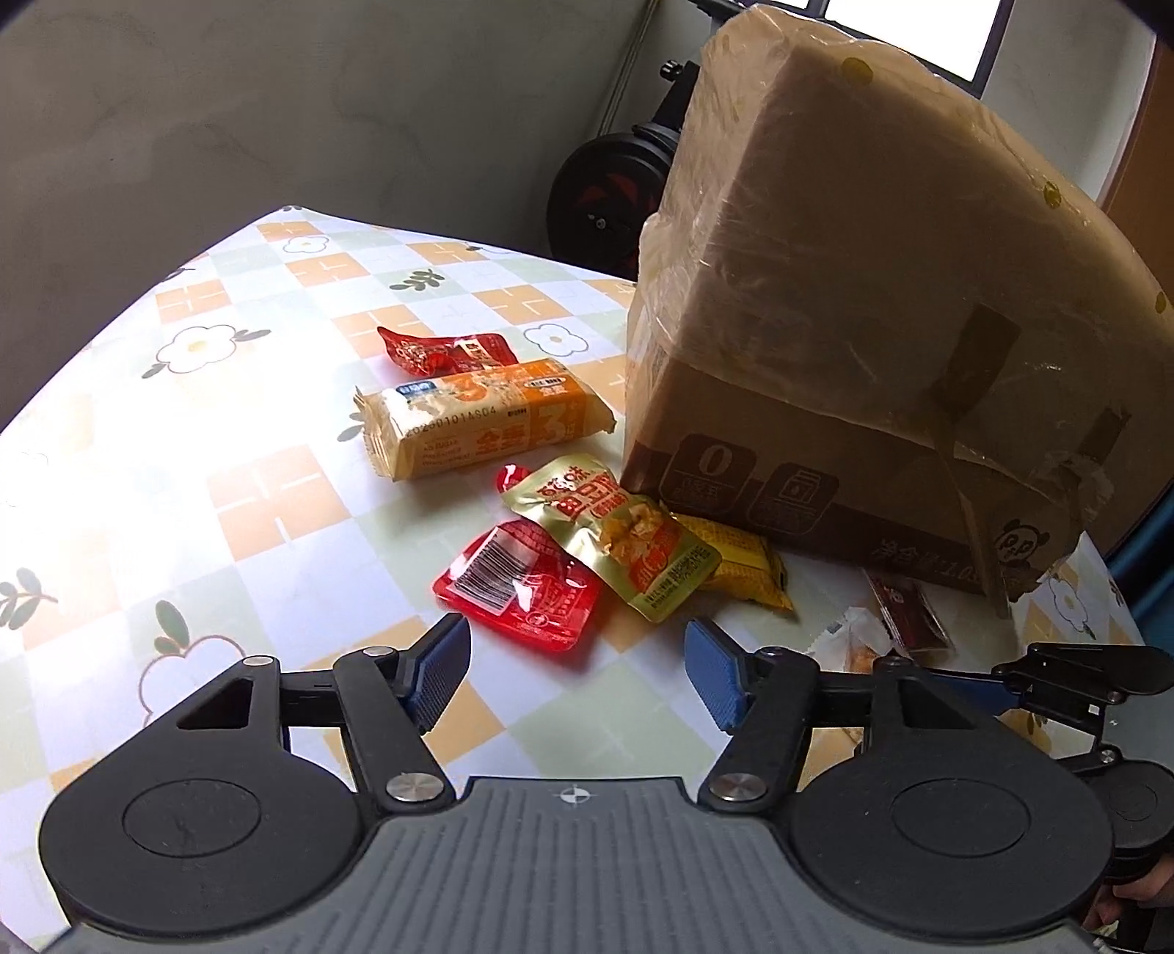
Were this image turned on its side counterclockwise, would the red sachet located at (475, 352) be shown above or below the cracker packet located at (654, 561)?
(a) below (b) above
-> a
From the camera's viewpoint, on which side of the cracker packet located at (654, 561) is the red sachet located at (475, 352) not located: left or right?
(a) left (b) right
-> b
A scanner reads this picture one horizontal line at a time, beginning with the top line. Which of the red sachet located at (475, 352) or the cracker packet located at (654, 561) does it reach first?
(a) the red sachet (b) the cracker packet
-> a
